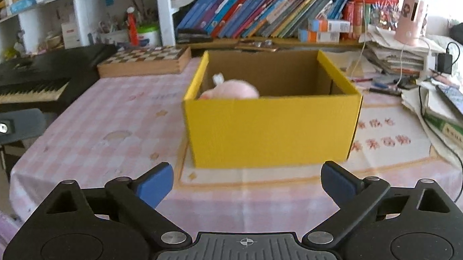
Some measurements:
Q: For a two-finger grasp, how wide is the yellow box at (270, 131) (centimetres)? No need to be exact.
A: The yellow box at (270, 131) is approximately 24 cm in width.
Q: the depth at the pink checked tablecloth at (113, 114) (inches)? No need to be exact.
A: The depth of the pink checked tablecloth at (113, 114) is 20 in.
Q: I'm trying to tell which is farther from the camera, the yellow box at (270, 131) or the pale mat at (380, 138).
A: Between the yellow box at (270, 131) and the pale mat at (380, 138), the more distant from the lens is the pale mat.
